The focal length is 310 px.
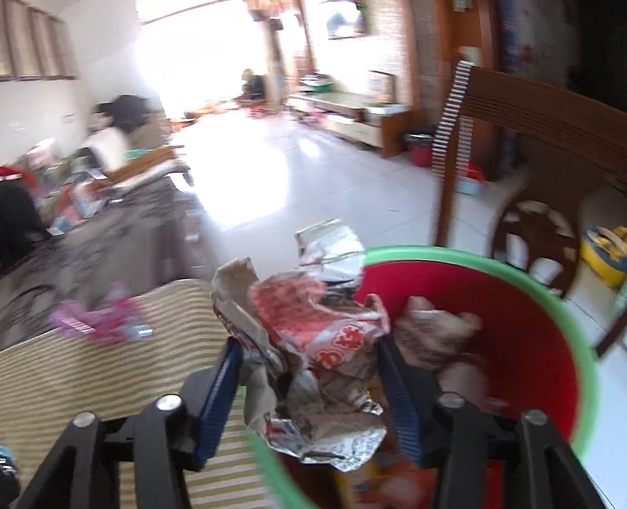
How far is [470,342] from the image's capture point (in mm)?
254

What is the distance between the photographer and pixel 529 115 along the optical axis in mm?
296

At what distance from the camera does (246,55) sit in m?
4.19

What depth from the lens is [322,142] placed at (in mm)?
2996

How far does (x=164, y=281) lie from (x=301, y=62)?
13.745 ft

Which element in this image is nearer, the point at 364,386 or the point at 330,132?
the point at 364,386

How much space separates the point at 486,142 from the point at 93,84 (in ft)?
12.88

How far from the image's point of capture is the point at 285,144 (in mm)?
3139

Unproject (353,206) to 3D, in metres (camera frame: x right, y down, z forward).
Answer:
(0.249, -0.305, 1.897)

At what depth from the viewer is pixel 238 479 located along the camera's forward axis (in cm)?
16.9

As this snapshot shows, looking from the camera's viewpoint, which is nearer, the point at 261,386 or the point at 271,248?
the point at 261,386

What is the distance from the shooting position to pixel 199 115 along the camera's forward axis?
4631 millimetres

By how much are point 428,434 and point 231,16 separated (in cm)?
547.6

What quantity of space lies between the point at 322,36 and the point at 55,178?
3175 mm

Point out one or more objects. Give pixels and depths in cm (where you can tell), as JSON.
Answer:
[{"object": "crumpled red-and-silver wrapper", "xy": [323, 346], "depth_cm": 9.9}, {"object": "wooden chair", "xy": [561, 138]}]

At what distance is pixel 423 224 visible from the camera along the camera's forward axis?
5.350 ft

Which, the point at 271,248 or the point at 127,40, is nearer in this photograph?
the point at 271,248

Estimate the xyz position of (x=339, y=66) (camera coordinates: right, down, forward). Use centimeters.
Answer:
(29.3, -213.0, 296.7)
